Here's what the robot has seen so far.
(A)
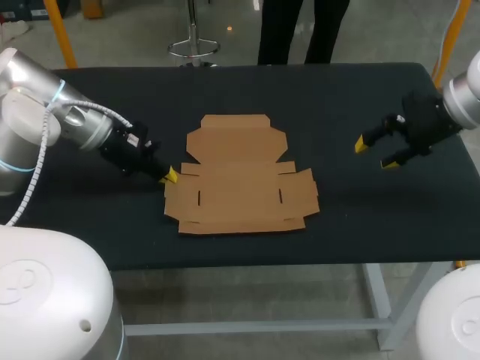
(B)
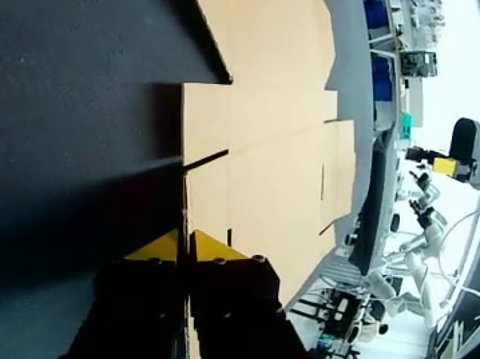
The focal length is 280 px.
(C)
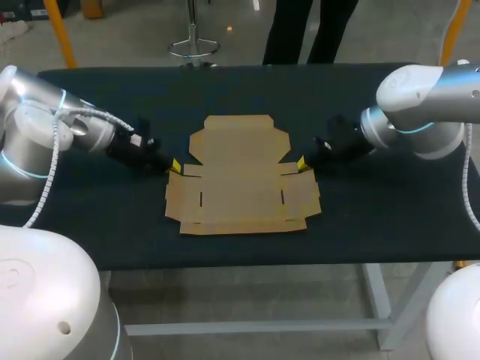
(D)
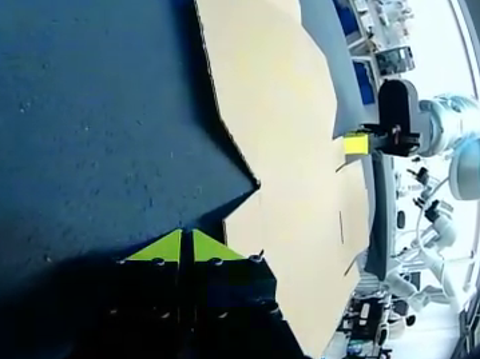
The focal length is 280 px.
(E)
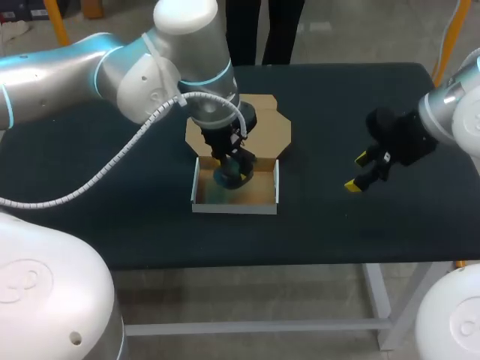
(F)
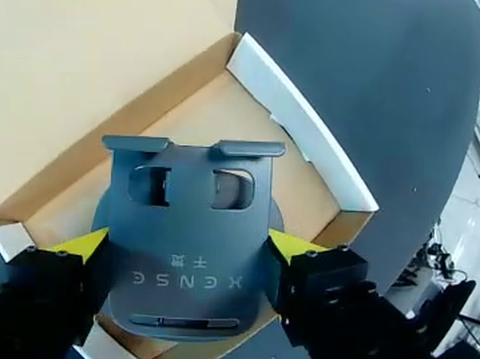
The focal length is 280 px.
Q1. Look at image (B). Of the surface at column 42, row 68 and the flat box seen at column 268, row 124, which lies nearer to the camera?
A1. the surface at column 42, row 68

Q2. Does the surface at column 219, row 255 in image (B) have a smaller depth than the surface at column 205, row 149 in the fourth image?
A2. yes

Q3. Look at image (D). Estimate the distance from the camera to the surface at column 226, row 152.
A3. 136 mm

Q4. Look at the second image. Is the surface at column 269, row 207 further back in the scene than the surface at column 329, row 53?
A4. no

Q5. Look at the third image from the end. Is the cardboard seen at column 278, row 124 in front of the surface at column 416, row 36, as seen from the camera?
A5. yes

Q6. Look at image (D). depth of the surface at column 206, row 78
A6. 127 mm

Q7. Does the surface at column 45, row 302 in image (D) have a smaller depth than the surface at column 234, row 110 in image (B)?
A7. yes

